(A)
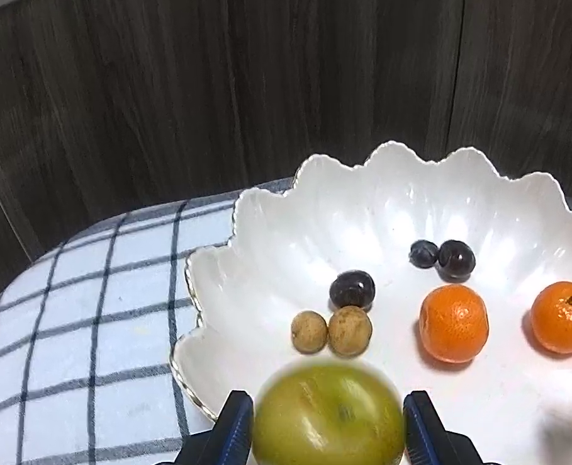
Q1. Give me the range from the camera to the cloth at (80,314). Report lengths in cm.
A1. Roughly 26.8 cm

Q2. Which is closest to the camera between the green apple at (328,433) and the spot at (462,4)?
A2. The green apple at (328,433)

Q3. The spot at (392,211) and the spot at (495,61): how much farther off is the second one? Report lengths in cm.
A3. Roughly 11.7 cm

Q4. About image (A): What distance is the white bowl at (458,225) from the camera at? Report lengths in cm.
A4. Roughly 27.4 cm

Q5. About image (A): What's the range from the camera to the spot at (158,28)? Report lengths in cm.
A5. Roughly 49.7 cm

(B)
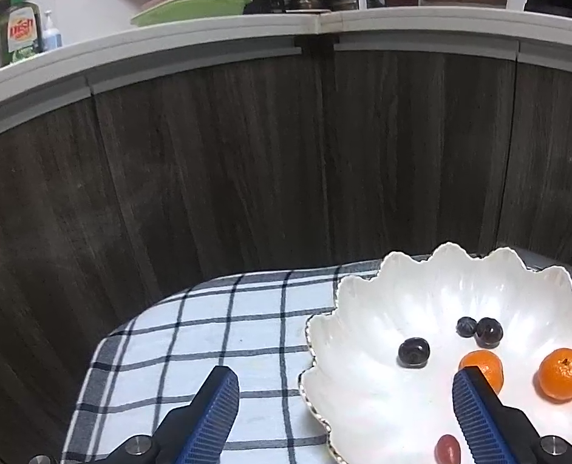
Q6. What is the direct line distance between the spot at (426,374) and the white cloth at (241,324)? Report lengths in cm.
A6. Roughly 20.2 cm

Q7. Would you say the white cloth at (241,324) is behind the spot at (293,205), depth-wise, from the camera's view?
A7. No

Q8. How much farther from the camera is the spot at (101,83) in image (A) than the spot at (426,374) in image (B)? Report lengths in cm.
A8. 16.0 cm

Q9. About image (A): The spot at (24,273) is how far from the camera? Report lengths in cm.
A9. Roughly 31.7 cm

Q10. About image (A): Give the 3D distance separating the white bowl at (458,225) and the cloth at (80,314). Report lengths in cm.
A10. Roughly 30.0 cm

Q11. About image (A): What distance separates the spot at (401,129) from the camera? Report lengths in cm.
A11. Roughly 53.9 cm

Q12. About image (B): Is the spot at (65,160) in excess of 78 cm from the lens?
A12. No

